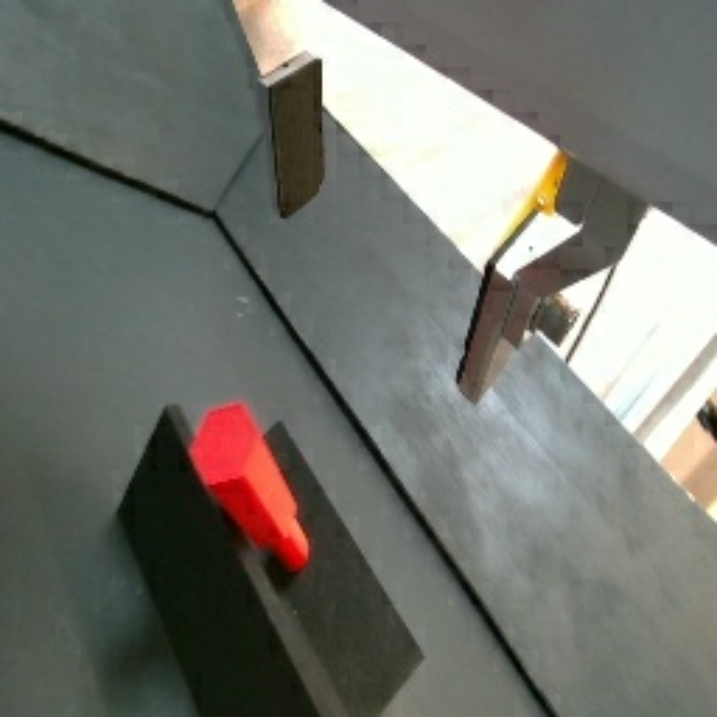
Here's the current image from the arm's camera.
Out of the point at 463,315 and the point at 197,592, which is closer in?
The point at 197,592.
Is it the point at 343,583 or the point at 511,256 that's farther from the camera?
The point at 343,583.
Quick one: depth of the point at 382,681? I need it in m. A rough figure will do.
0.20 m.
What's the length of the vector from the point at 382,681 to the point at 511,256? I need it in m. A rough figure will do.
0.16 m.
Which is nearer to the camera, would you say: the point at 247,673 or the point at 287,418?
The point at 247,673.
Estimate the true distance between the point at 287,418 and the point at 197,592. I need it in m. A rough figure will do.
0.18 m.
